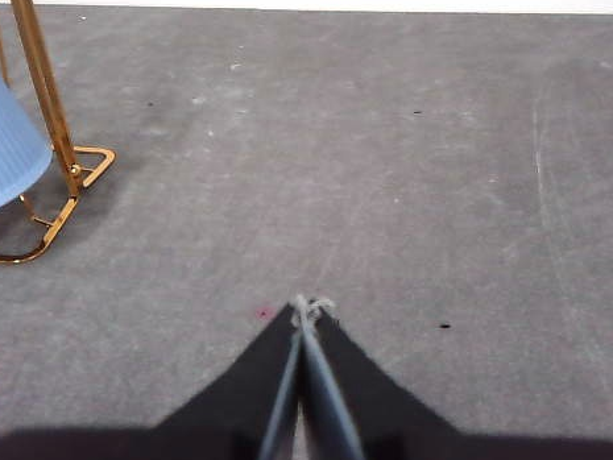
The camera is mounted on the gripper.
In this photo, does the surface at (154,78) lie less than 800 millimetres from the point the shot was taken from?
Yes.
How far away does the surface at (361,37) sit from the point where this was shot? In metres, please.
0.628 metres.
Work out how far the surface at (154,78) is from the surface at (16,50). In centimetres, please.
17.1 centimetres.
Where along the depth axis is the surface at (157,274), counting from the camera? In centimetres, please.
32.0 centimetres.
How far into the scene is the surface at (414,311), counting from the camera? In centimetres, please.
29.8 centimetres.
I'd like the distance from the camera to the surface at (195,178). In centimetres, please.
39.9 centimetres.
